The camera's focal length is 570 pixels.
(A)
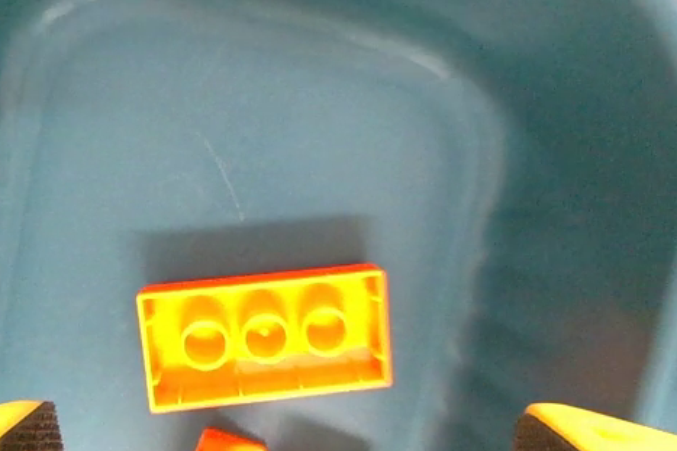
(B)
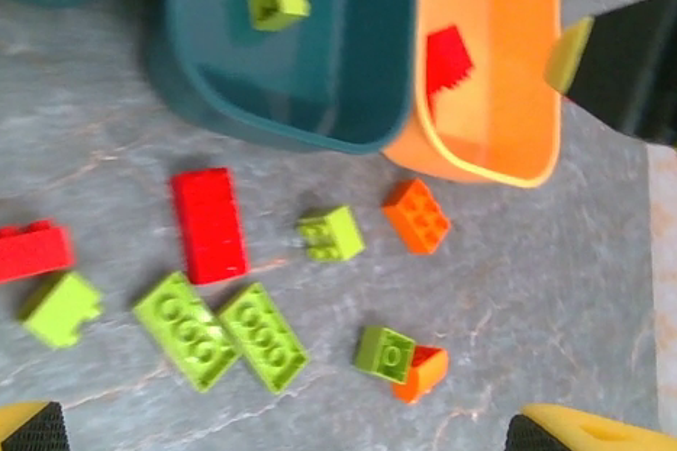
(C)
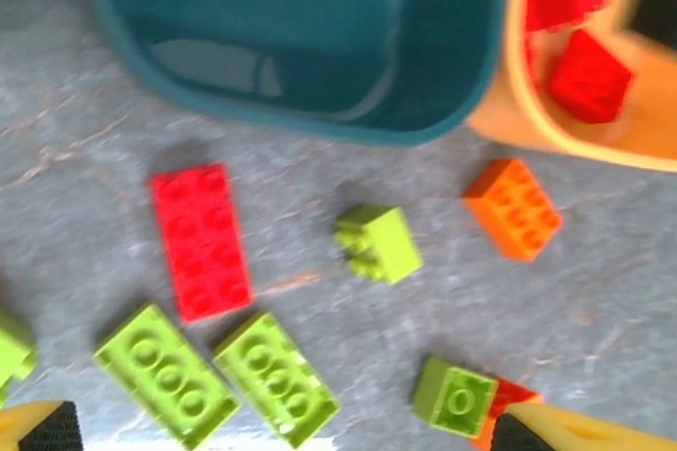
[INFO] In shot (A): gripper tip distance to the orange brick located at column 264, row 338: 6 centimetres
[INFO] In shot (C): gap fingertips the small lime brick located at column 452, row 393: 22 centimetres
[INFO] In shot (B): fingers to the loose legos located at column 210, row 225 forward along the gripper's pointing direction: 22 centimetres
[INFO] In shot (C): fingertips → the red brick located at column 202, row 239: 15 centimetres
